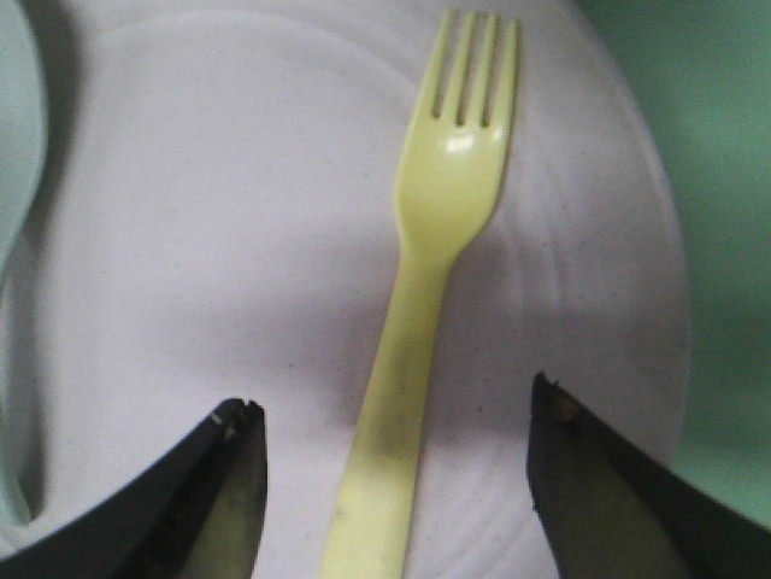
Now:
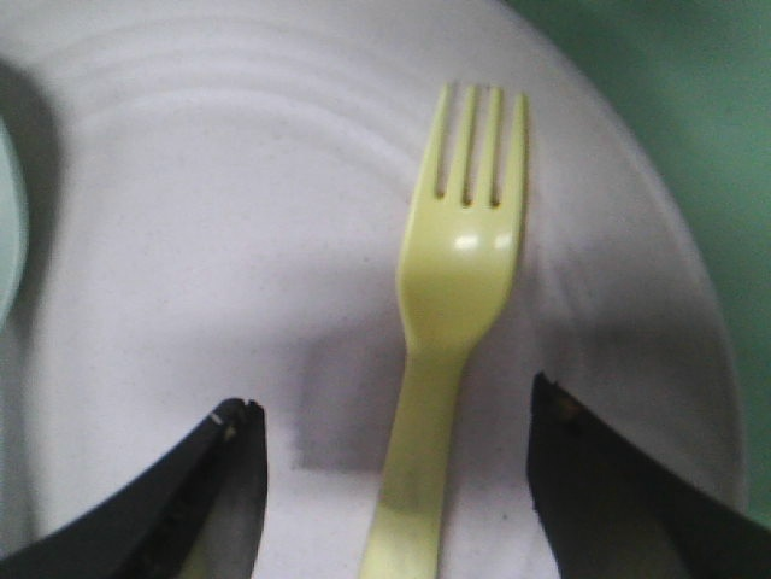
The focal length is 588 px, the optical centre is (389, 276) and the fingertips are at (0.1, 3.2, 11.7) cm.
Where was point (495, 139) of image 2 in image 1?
[489, 64]
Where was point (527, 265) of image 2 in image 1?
[511, 182]
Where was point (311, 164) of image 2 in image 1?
[318, 85]
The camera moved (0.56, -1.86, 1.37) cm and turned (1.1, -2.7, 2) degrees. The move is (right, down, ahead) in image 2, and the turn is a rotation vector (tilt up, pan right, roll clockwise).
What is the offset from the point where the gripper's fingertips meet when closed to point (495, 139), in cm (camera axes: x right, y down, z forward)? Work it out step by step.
Match in image 1: (489, 64)
Lens distortion: small
Corrected for the turn = (489, 64) rotated by (-1.1, 2.7, -2) degrees = (510, 71)
Disparity in y = 71 - 139 = -68 px
Pixels from centre = 71 - 276 = -205 px
Depth = (focal length × move down - pixels from centre × move ahead) / disparity = (588 × (-1.86) - (-205) × 1.37) / (-68) = (-1093.68 - (-280.85)) / (-68) = -812.83 / (-68) = 12.0 cm
Right of the camera = (x - centre x) × depth / focal length = (495 - 389) × 12.0 / 588 = 2.2 cm
Down from the camera = (y - centre y) × depth / focal length = (139 - 276) × 12.0 / 588 = -2.8 cm
From the fingertips = (right, down, depth) - fingertips = (2.2, -2.8, 12.0) - (0.1, 3.2, 11.7) = (2.1, -6.0, 0.3) cm
Between the fingers? no
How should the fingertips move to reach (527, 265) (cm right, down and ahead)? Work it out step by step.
Match in image 1: (511, 182)
Lens distortion: small
Corrected for the turn = (511, 182) rotated by (-1.1, 2.7, -2) degrees = (537, 188)
Disparity in y = 188 - 265 = -77 px
Pixels from centre = 188 - 276 = -88 px
Depth = (focal length × move down - pixels from centre × move ahead) / disparity = (588 × (-1.86) - (-88) × 1.37) / (-77) = (-1093.68 - (-120.56)) / (-77) = -973.12 / (-77) = 12.6 cm
Right of the camera = (x - centre x) × depth / focal length = (527 - 389) × 12.6 / 588 = 3.0 cm
Down from the camera = (y - centre y) × depth / focal length = (265 - 276) × 12.6 / 588 = -0.2 cm
From the fingertips = (right, down, depth) - fingertips = (3.0, -0.2, 12.6) - (0.1, 3.2, 11.7) = (2.9, -3.4, 0.9) cm
Between the fingers? no
